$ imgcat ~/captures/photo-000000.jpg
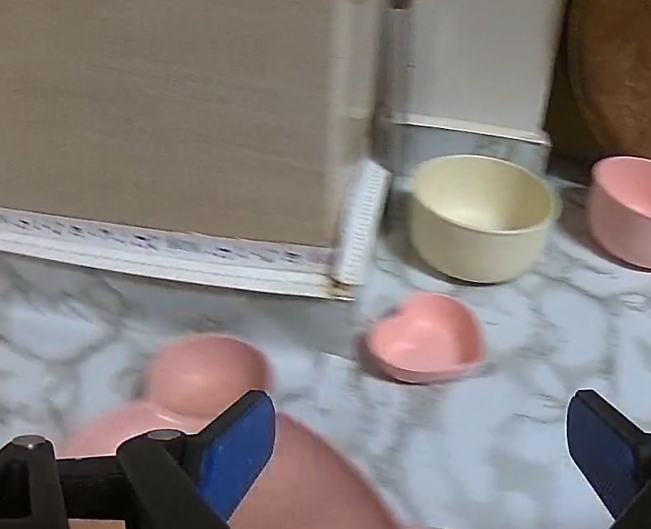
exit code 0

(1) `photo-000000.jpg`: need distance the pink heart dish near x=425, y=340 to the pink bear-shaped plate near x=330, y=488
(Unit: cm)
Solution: 14.0 cm
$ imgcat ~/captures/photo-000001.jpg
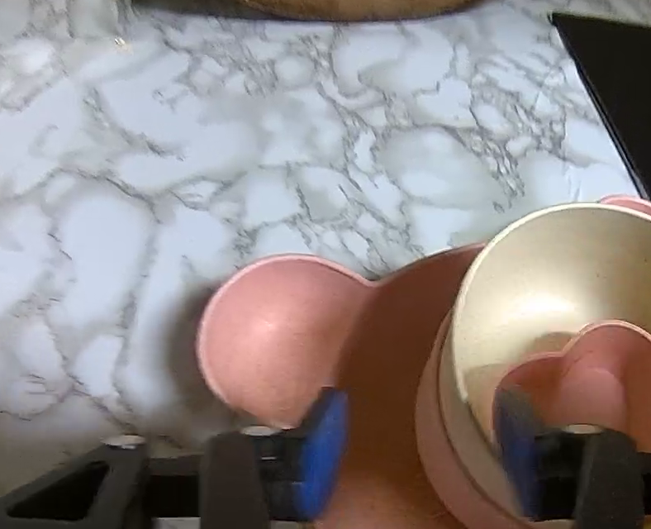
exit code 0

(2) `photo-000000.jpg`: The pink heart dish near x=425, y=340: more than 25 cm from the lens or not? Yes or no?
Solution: yes
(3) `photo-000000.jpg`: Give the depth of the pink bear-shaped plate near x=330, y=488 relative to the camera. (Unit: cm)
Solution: 29.5 cm
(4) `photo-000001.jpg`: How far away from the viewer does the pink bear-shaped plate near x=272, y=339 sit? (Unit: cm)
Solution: 25.2 cm
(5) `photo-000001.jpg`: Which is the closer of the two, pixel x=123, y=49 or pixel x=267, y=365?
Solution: pixel x=267, y=365
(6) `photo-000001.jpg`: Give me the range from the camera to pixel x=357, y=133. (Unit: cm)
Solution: 38.7 cm
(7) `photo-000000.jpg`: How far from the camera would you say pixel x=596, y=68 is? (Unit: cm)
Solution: 47.7 cm
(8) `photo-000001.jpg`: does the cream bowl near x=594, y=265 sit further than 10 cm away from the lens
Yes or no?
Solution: yes
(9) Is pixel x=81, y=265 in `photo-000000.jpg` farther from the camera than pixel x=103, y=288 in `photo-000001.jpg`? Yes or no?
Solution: yes
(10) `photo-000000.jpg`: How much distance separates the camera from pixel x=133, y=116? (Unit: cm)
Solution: 33.2 cm
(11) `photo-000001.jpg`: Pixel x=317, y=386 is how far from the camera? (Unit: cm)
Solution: 24.7 cm
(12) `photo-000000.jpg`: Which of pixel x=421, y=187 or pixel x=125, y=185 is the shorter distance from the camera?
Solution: pixel x=125, y=185
